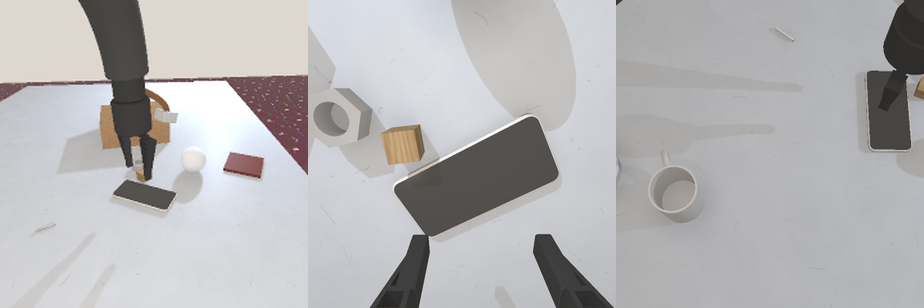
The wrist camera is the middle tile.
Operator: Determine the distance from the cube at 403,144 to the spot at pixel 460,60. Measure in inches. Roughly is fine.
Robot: 3 inches
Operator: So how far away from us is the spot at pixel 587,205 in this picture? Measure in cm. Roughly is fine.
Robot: 19 centimeters
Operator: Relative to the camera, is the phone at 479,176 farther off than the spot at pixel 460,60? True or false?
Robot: True
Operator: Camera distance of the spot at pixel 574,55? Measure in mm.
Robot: 147 millimeters
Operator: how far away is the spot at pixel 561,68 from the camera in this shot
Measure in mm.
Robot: 149 millimeters
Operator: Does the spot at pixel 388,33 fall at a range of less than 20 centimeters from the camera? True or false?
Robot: True
